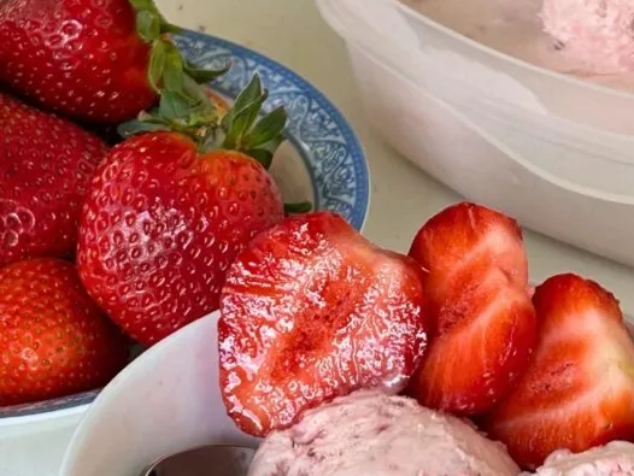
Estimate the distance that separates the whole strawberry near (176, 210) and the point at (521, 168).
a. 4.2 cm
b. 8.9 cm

b.

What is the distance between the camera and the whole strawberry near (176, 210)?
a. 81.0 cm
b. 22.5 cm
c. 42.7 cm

c.

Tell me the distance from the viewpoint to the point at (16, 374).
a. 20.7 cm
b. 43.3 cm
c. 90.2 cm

b.

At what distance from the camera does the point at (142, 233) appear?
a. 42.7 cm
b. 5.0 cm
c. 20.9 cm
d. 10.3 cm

a.

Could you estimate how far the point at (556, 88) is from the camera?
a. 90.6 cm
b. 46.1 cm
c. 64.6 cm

b.

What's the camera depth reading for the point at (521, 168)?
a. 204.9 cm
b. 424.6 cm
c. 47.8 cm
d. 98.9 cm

c.

